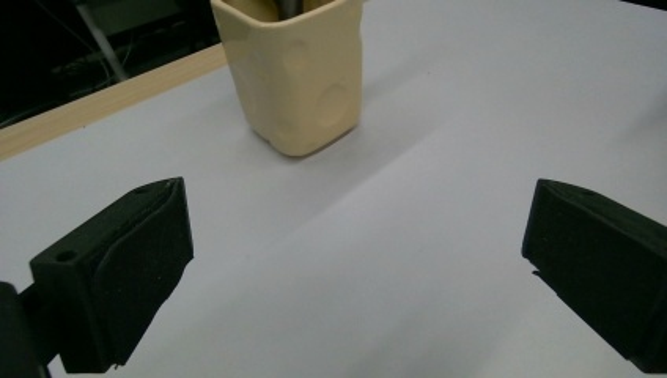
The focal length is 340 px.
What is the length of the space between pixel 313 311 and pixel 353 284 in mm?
28

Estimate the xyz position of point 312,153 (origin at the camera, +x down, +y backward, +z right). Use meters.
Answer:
(-0.029, -0.279, -0.018)

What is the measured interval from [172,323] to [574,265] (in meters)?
0.20

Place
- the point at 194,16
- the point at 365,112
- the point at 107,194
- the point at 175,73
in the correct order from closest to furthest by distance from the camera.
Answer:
the point at 107,194 < the point at 365,112 < the point at 175,73 < the point at 194,16

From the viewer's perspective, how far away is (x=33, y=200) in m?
0.26

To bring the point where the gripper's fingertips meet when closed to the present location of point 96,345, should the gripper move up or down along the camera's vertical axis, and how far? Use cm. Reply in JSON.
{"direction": "down", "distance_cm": 2.6}

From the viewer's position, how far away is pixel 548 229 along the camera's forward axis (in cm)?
8.5

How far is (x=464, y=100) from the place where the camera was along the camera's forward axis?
31.5 cm

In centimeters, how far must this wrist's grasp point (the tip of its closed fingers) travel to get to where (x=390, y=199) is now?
13.6

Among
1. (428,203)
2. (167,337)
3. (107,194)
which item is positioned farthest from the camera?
(107,194)

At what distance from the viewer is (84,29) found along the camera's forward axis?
58.18 inches

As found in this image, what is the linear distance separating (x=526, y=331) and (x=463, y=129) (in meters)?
0.17

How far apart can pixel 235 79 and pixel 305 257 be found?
14.6 cm

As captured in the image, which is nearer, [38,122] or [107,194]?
[107,194]

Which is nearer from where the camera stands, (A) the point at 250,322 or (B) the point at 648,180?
(A) the point at 250,322

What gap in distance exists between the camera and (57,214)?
253 millimetres

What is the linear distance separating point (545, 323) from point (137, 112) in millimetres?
372

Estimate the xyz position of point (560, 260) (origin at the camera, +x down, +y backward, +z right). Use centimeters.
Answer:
(1.7, -8.1, 5.4)

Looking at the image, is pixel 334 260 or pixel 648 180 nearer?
pixel 334 260

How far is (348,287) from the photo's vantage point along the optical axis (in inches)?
8.00

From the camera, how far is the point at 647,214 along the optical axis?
224 millimetres

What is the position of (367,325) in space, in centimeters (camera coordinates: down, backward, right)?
(7.5, -18.8, 1.9)

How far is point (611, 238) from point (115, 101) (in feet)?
1.48

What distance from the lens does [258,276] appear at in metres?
0.21

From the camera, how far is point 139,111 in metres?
0.33

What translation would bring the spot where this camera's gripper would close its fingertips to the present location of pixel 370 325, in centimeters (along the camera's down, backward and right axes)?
(7.3, -7.6, 1.0)

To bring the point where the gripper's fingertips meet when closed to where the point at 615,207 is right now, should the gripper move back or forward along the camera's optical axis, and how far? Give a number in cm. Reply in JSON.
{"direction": "back", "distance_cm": 3.6}
